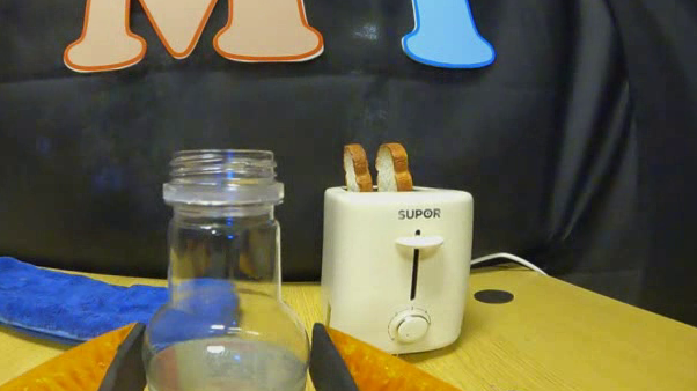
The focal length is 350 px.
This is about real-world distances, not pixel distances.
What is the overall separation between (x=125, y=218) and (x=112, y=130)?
146 mm

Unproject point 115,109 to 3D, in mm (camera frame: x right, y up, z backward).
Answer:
(-303, 136, -379)

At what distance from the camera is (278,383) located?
0.333ft

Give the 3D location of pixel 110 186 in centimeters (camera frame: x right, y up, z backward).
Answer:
(-32.5, 1.4, -40.5)

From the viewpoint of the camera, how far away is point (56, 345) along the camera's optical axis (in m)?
0.205

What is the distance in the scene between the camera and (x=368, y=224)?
287mm

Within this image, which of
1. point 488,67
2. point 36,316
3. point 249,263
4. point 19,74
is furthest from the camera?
point 488,67

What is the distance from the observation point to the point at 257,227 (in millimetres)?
104

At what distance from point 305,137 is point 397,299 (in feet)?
0.910

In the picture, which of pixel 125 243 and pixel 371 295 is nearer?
pixel 371 295

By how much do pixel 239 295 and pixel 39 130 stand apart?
48.9cm

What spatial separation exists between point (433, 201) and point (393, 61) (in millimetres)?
285

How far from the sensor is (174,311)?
0.101 meters

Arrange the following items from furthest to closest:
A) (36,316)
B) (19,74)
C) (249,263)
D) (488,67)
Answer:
1. (488,67)
2. (19,74)
3. (36,316)
4. (249,263)

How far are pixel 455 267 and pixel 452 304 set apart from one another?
4.2cm

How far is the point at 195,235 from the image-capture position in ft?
0.318

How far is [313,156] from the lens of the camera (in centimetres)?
47.6

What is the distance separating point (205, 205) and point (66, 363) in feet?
0.272

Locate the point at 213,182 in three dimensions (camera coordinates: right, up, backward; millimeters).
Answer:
(-39, 4, -98)

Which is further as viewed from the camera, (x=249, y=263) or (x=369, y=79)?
(x=369, y=79)

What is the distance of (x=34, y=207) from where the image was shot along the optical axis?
372 mm

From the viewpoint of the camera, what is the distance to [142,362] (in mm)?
104

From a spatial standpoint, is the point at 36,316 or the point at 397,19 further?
the point at 397,19
